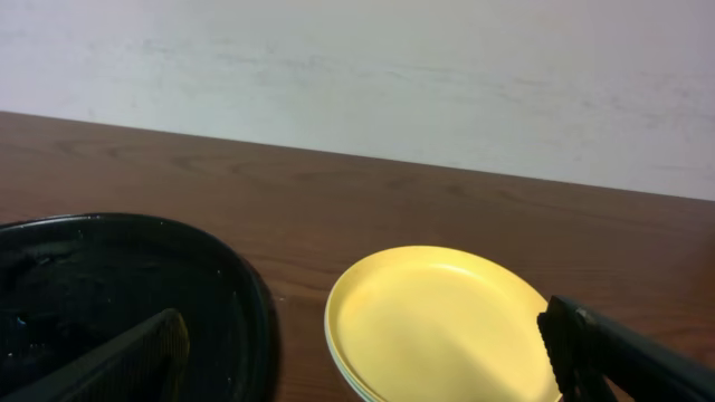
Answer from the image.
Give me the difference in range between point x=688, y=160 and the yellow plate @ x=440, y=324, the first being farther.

approximately 27.1 centimeters

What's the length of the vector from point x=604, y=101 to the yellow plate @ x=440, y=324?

approximately 46.7 centimeters

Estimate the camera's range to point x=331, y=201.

approximately 48.5 centimeters

